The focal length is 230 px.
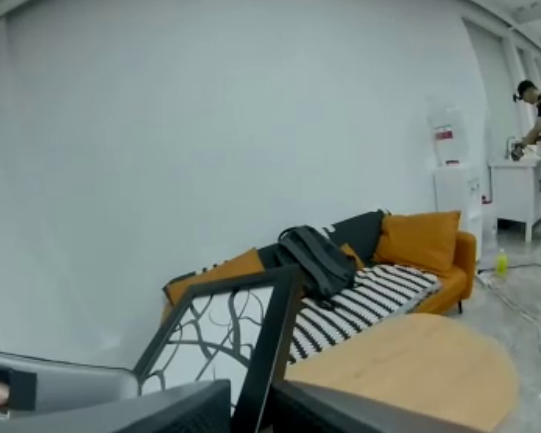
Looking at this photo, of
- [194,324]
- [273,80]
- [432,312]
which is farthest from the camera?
[273,80]

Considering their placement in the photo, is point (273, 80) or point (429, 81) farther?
point (429, 81)

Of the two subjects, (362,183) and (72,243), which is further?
(362,183)

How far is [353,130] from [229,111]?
0.785 metres

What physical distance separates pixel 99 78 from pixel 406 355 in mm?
1892

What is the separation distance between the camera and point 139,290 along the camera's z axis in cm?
118.4

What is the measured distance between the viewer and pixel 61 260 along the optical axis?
1050 mm

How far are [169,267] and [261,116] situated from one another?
3.335 ft

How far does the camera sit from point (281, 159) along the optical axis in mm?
1403

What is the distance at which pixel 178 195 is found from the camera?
1246 mm

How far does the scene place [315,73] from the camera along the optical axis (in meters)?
1.442

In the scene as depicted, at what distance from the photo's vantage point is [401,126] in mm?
1631

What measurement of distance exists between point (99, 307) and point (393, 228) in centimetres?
186.7

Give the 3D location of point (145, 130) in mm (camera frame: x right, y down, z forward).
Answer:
(-662, -497, 1187)

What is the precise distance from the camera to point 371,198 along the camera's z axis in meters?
1.581

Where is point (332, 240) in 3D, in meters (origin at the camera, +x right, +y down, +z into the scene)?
(0.388, 0.142, 1.443)

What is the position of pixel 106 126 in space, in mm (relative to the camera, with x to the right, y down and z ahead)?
(-875, -534, 1124)

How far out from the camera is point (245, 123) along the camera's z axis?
4.389 feet

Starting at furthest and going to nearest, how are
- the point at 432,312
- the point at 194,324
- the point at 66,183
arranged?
1. the point at 66,183
2. the point at 432,312
3. the point at 194,324

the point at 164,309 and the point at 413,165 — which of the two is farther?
the point at 413,165

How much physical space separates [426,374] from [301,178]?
1.175 meters

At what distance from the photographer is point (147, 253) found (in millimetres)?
1198

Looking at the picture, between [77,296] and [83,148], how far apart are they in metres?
0.865
